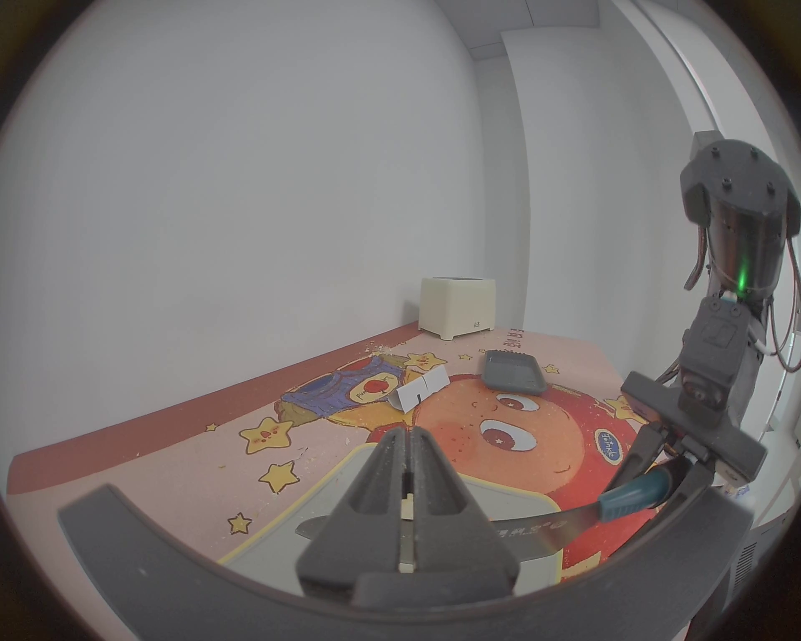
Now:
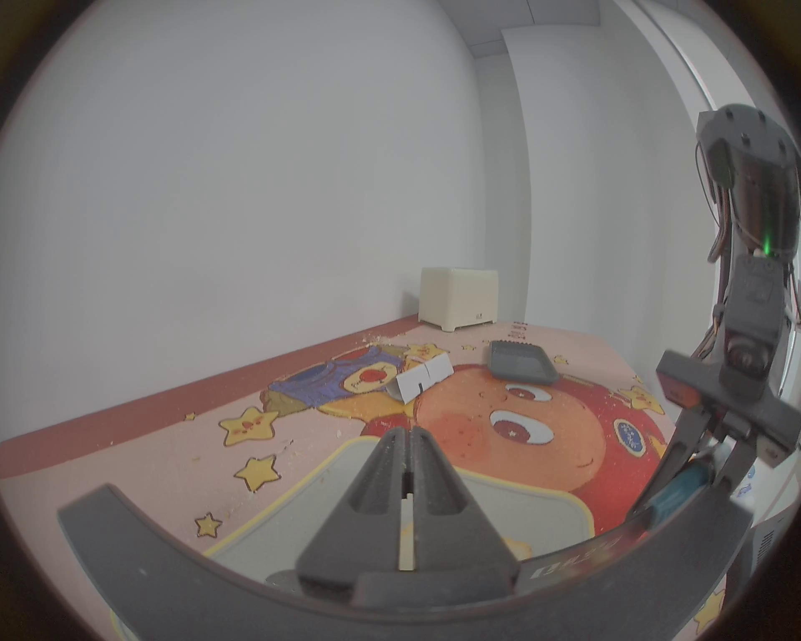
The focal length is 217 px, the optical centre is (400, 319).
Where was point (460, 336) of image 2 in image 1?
[458, 345]
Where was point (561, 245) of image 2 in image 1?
[559, 250]
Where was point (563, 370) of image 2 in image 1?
[553, 380]
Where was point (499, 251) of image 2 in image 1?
[499, 255]
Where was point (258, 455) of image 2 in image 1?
[278, 461]
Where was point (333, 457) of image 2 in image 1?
[344, 461]
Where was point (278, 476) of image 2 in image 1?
[297, 479]
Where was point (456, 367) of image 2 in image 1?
[452, 377]
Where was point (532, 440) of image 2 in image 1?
[516, 447]
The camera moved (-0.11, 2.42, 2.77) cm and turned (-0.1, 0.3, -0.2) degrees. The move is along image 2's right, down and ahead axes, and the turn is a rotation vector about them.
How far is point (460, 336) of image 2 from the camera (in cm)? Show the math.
Same point in image 1: (458, 345)
Lens distortion: small
Corrected for the turn = (458, 345) rotated by (0.1, -0.3, 0.2) degrees = (457, 345)
Disparity in y = 345 − 336 = 9 px, too small to triangulate
Depth by eye ≈ 50.4 cm
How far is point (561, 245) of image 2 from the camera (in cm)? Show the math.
Same point in image 1: (559, 250)
Lens distortion: too large to triangulate
Depth by eye ≈ 104.5 cm
